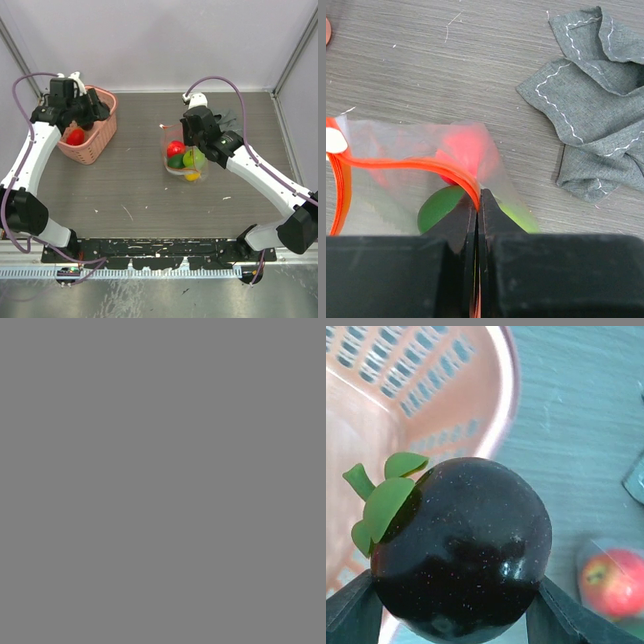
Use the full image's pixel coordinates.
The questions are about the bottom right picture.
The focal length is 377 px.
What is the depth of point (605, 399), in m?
0.479
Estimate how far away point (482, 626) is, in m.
0.121
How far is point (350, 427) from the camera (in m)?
0.356
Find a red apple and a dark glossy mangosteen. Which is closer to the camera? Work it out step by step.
Red apple: pixel (617, 582), depth ≈ 41.6 cm
Dark glossy mangosteen: pixel (462, 548), depth ≈ 11.2 cm
Comparison: 11.2 < 41.6
Answer: dark glossy mangosteen
